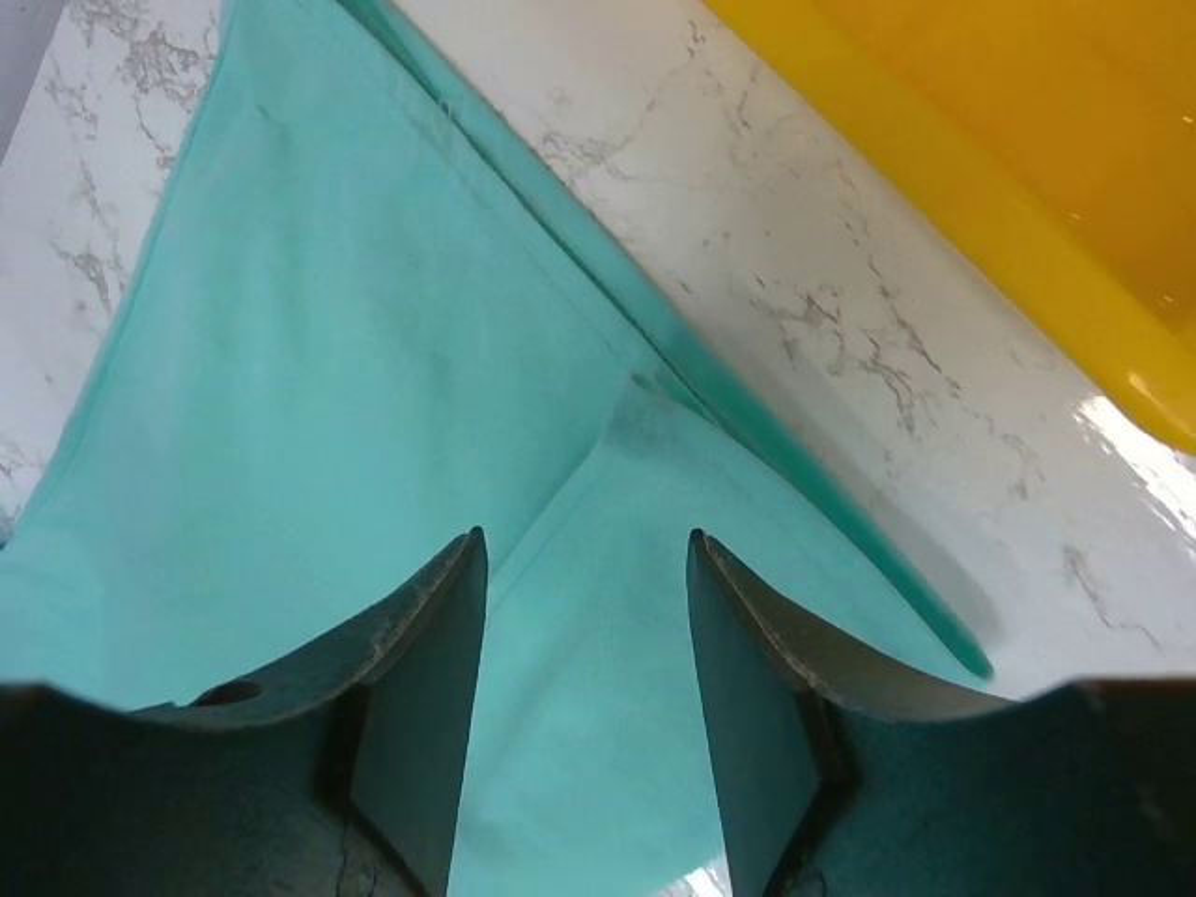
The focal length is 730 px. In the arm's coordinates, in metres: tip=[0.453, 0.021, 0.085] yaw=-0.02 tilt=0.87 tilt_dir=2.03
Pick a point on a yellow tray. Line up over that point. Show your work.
Yellow tray: at (1032, 122)
Where the gripper would land: (703, 496)
Error right in the picture ~ 0.076 m
Error up in the picture ~ 0.092 m
Picture right, in the arm's axes = (cos(yaw), sin(yaw)) = (cos(-0.02), sin(-0.02)) = (1.000, -0.020)
Picture up, in the arm's axes = (-sin(yaw), cos(yaw)) = (0.020, 1.000)
Move = error right * picture right + error up * picture up = 0.076 * (1.000, -0.020) + 0.092 * (0.020, 1.000) = (0.078, 0.090) m
Target = tip + move = (0.453, 0.021) + (0.078, 0.090) = (0.531, 0.111) m
Length of the move = sqrt(0.078**2 + 0.090**2) = 0.119 m
Lined up already (within 0.02 m)? 0.119 >= 0.02, so no
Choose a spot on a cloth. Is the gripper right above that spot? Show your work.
Cloth: at (384, 346)
Where the gripper would land: (703, 496)
Error right in the picture ~ -0.118 m
Error up in the picture ~ 0.044 m
Picture right, in the arm's axes = (cos(yaw), sin(yaw)) = (cos(-0.02), sin(-0.02)) = (1.000, -0.020)
Picture up, in the arm's axes = (-sin(yaw), cos(yaw)) = (0.020, 1.000)
Move = error right * picture right + error up * picture up = -0.118 * (1.000, -0.020) + 0.044 * (0.020, 1.000) = (-0.117, 0.046) m
Target = tip + move = (0.453, 0.021) + (-0.117, 0.046) = (0.336, 0.067) m
Length of the move = sqrt((-0.117)**2 + 0.046**2) = 0.126 m
Lined up (within 0.02 m)? 0.126 >= 0.02, so no
